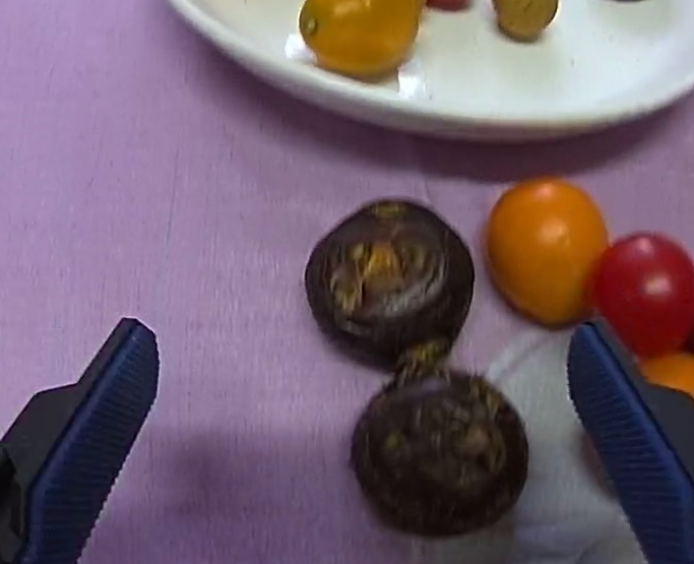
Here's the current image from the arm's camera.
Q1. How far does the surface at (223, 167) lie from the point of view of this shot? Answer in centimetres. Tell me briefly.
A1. The surface at (223, 167) has a depth from the camera of 19.5 cm.

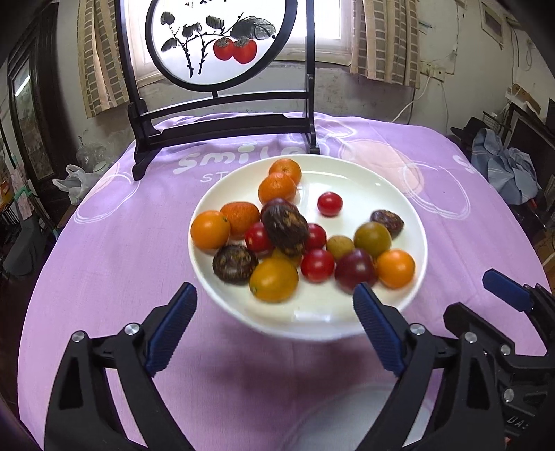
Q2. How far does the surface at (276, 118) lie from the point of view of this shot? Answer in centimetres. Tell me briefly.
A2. The surface at (276, 118) has a depth from the camera of 36.0 cm.

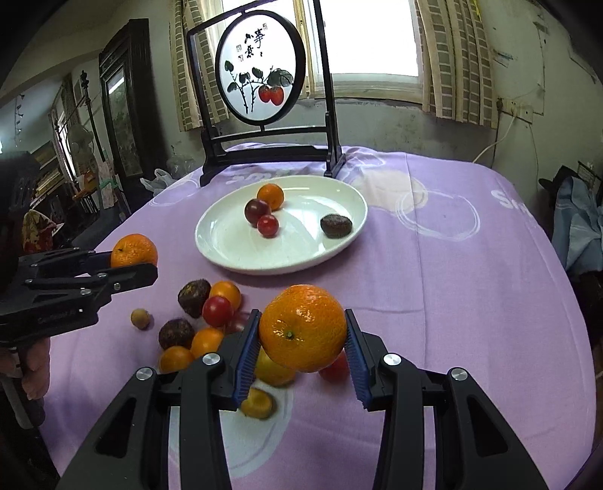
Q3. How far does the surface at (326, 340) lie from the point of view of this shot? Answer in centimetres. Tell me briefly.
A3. The surface at (326, 340) has a depth from the camera of 9.4 cm.

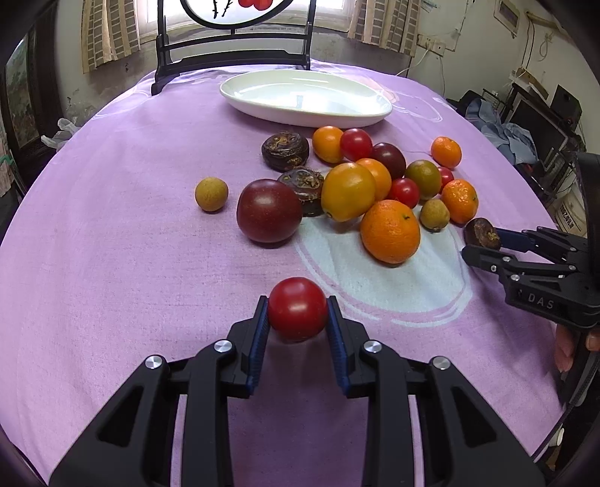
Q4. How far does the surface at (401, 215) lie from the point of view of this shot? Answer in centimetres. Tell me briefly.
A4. The surface at (401, 215) has a depth from the camera of 13.6 cm.

